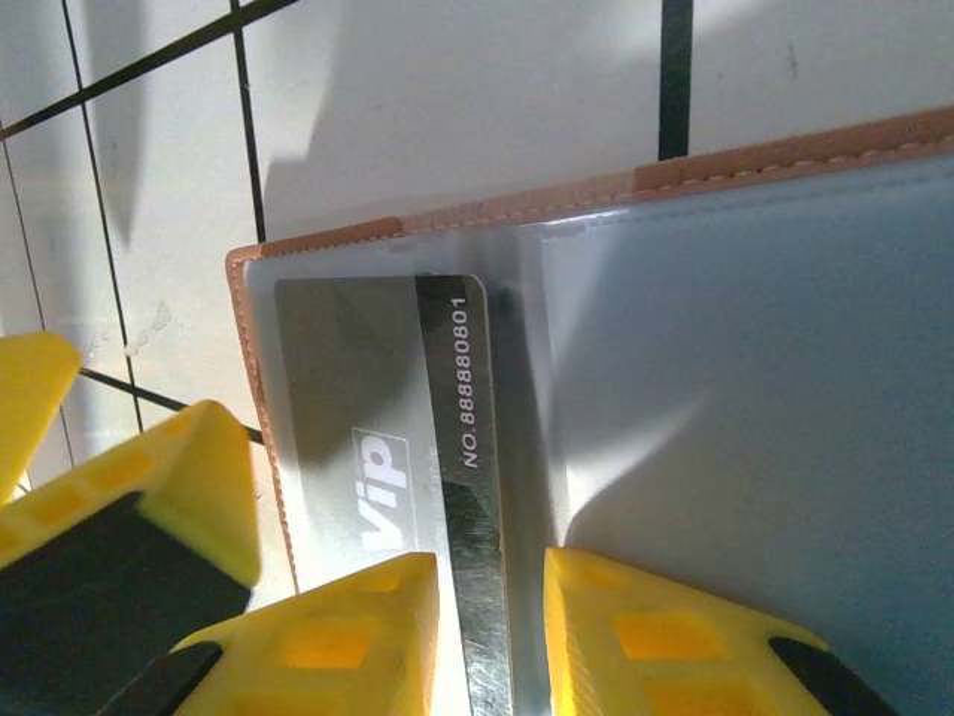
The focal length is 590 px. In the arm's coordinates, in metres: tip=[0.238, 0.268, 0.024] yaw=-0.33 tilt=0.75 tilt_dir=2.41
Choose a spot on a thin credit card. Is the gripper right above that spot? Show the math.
Thin credit card: pixel (385, 354)
Spot straight below the gripper: (509, 568)
Offset right in the image ≈ -0.025 m
Offset up in the image ≈ 0.034 m
Image right, in the arm's axes = (cos(yaw), sin(yaw)) = (cos(-0.33), sin(-0.33)) = (0.946, -0.324)
Image up, in the arm's axes = (-sin(yaw), cos(yaw)) = (0.324, 0.946)
Move = offset right · image right + offset up · image up = -0.025 · (0.946, -0.324) + 0.034 · (0.324, 0.946) = (-0.013, 0.040) m
New position = tip + move = (0.238, 0.268) + (-0.013, 0.040) = (0.225, 0.308) m
Length of the move = √((-0.013)² + 0.040²) = 0.042 m
Lined up (within 0.02 m)? 0.042 ≥ 0.02, so no
